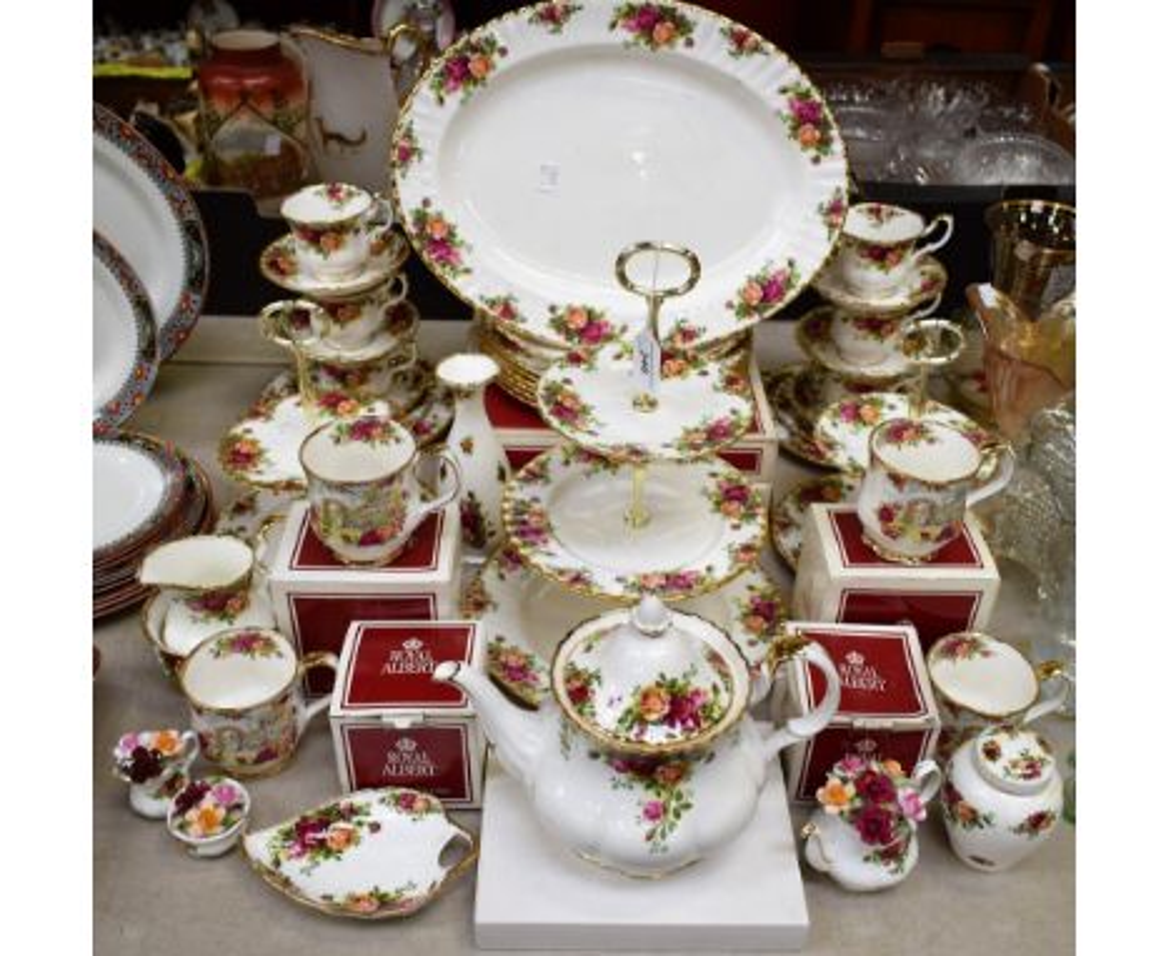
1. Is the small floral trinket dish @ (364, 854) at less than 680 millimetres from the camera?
No
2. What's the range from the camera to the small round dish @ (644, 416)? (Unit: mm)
1238 millimetres
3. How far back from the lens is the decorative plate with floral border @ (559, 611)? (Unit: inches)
54.3 inches
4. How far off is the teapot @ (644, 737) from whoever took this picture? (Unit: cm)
111.0 centimetres
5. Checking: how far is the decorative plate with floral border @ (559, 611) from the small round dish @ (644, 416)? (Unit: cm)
21.1 centimetres
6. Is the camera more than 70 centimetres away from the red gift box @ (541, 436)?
Yes
